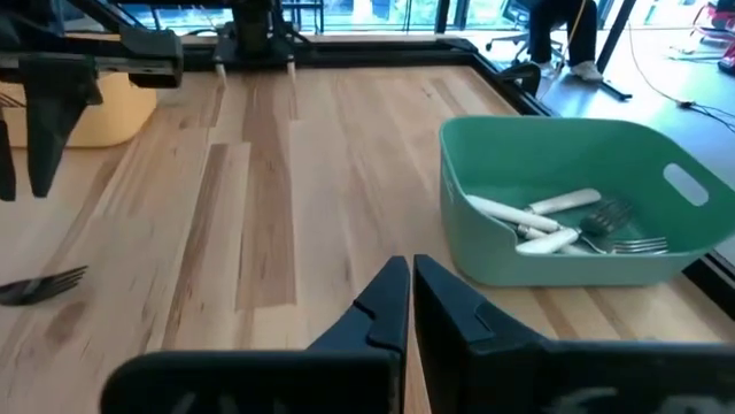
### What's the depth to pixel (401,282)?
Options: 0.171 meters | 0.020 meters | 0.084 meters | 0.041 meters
0.084 meters

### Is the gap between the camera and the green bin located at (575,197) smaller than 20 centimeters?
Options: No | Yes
No

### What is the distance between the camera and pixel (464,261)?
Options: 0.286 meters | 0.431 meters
0.286 meters

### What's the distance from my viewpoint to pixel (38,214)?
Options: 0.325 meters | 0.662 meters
0.325 meters

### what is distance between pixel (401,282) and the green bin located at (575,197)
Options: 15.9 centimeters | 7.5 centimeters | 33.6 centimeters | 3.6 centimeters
33.6 centimeters

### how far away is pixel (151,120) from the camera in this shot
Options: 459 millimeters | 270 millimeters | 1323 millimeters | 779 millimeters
459 millimeters

